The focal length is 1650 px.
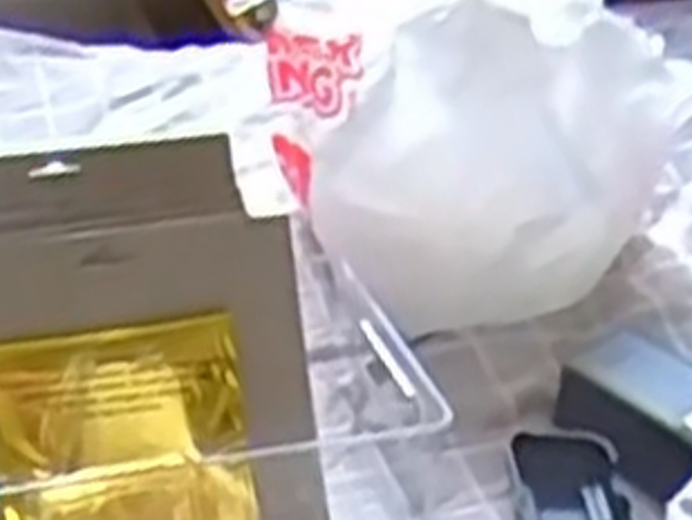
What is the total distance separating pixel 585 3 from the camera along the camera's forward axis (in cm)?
95.7

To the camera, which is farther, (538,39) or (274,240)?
(538,39)

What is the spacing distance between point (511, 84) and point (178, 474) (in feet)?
0.971

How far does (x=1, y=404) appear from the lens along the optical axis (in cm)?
76.2

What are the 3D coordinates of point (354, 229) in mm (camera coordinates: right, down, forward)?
(4, -17, 951)

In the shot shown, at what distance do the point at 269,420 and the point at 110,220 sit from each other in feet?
0.415

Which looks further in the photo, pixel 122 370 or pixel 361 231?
pixel 361 231

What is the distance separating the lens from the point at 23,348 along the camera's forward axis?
30.28 inches

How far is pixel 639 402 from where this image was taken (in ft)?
2.851

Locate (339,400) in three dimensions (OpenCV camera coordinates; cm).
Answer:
(-0.4, 7.6, 90.6)

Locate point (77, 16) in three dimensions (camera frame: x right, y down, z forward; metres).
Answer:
(-0.332, -0.304, 2.039)

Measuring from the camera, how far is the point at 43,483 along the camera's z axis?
76.0 centimetres

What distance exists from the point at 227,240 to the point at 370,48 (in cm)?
16.7

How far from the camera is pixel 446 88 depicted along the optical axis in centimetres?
92.0

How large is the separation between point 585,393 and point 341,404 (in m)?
0.128

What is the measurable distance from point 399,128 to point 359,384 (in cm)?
14.3

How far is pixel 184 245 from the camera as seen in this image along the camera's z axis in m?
0.813

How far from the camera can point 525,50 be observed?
3.046 ft

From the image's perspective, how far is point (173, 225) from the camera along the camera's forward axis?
2.689ft

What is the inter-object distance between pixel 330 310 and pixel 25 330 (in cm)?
21.0

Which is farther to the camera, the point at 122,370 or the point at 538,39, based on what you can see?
the point at 538,39
